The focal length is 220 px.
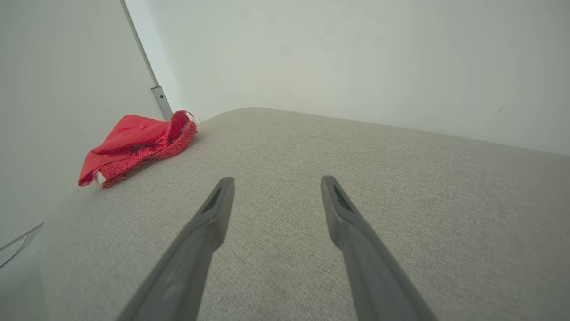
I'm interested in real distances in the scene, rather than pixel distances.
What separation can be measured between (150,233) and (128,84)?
2.971 ft

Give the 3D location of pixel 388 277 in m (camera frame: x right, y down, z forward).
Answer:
(0.030, 0.029, 0.062)

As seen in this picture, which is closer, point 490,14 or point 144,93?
point 490,14

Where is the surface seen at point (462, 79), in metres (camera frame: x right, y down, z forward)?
(0.323, -0.179, 0.390)

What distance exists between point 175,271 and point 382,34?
53.7 cm

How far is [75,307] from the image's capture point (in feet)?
0.61

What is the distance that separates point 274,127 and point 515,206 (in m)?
0.33

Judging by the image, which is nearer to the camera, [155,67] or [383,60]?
[383,60]

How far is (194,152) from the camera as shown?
1.137 ft

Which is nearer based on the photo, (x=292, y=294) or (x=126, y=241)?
(x=292, y=294)

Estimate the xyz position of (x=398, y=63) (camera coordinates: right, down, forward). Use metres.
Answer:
(0.230, -0.233, 0.441)

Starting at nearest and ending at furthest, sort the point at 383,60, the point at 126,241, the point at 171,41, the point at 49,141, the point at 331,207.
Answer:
the point at 331,207, the point at 126,241, the point at 383,60, the point at 49,141, the point at 171,41

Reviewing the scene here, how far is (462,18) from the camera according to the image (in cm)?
35.0

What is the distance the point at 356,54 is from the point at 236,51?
15.41 inches

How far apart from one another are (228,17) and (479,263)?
786 millimetres

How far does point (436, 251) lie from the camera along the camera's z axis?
0.519 ft

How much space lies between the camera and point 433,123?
17.79 inches

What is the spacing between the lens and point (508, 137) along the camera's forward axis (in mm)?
384

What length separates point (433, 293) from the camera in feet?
0.45

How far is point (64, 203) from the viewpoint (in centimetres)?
32.1

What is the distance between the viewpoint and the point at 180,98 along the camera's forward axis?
1026 mm

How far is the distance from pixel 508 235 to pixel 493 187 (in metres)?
0.06

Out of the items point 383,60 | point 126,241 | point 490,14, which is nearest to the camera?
point 126,241
